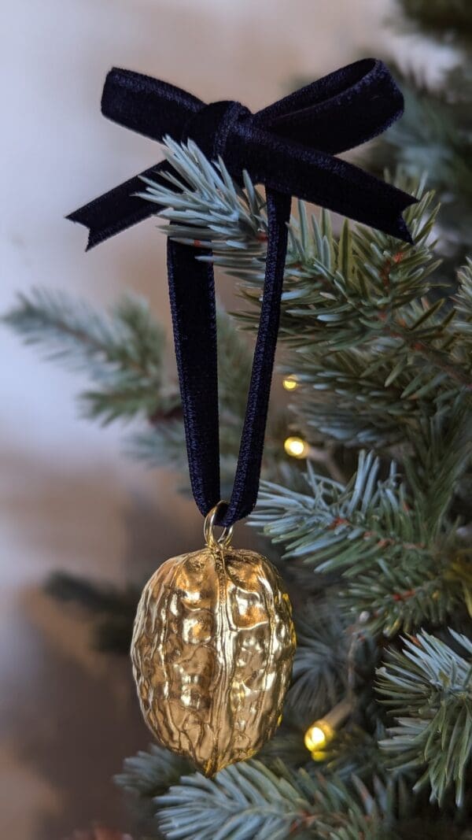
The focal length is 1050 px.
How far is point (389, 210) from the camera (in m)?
0.182
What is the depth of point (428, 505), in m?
0.217
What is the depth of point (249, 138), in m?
0.188
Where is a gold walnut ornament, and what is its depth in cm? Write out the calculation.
Position in the image: (214, 651)
Edges: (209, 775), (216, 505)
Apparent span = sqrt((216 - 209)^2 + (775 - 505)^2) = 270 px
Actual span ≈ 5.1 cm
Distance from the camera = focal length * actual span / apparent span = 1050 * 5.1 / 270 = 19.8 cm
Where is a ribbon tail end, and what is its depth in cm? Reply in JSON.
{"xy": [399, 220], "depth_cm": 18.3}
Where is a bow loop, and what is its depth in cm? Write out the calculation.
Position in the image: (337, 108)
Edges: (257, 124), (400, 90)
Apparent span = sqrt((400 - 257)^2 + (124 - 90)^2) = 147 px
Actual span ≈ 2.7 cm
Distance from the camera = focal length * actual span / apparent span = 1050 * 2.7 / 147 = 19.3 cm
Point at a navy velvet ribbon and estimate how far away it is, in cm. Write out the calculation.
Position in the image: (283, 173)
Edges: (199, 509), (283, 99)
Apparent span = sqrt((283 - 199)^2 + (509 - 99)^2) = 419 px
Actual span ≈ 7.8 cm
Distance from the camera = focal length * actual span / apparent span = 1050 * 7.8 / 419 = 19.5 cm
